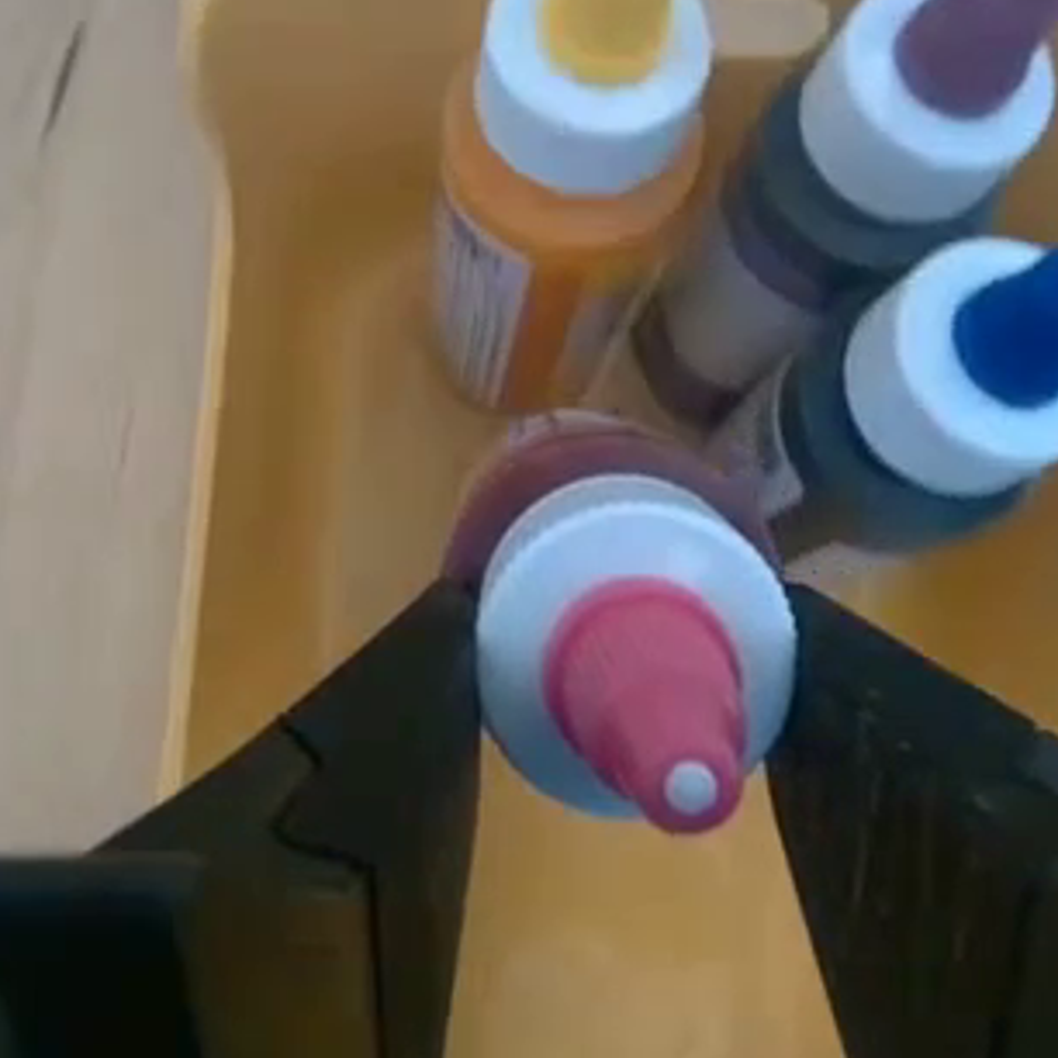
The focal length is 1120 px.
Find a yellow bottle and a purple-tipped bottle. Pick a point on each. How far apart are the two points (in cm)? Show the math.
Yellow bottle: pixel (572, 101), depth: about 12.9 cm
Purple-tipped bottle: pixel (890, 146), depth: about 12.9 cm
Gap across the image: about 3.7 cm
Depth gap = 12.9 - 12.9 = 0.0 cm
Distance = sqrt(gap across the image^2 + depth gap^2) = sqrt(3.7^2 + 0.0^2) = 3.7 cm
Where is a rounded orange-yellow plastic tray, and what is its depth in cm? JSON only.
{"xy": [634, 990], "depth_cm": 19.4}
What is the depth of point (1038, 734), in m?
0.07
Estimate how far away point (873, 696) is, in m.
0.08
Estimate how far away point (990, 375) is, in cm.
11.8
